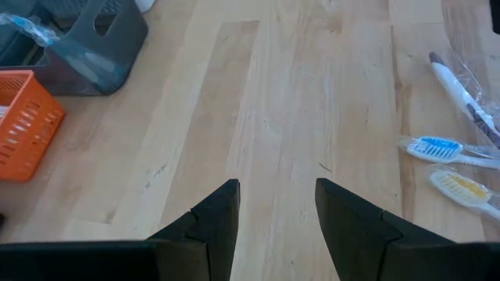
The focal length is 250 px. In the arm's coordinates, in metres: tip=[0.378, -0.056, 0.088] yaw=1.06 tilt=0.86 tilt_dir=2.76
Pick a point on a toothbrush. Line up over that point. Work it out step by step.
Toothbrush: pixel (467, 192)
Where the gripper would land: (285, 228)
Error right in the image: about 0.129 m
Error up in the image: about 0.019 m
Image right, in the arm's axes = (cos(yaw), sin(yaw)) = (cos(1.06), sin(1.06)) = (0.489, 0.872)
Image up, in the arm's axes = (-sin(yaw), cos(yaw)) = (-0.872, 0.489)
Move = error right * image right + error up * image up = 0.129 * (0.489, 0.872) + 0.019 * (-0.872, 0.489) = (0.047, 0.122) m
New position = tip + move = (0.378, -0.056) + (0.047, 0.122) = (0.425, 0.066) m
Length of the move = sqrt(0.047^2 + 0.122^2) = 0.131 m
Lined up already (within 0.02 m)? 0.131 >= 0.02, so no
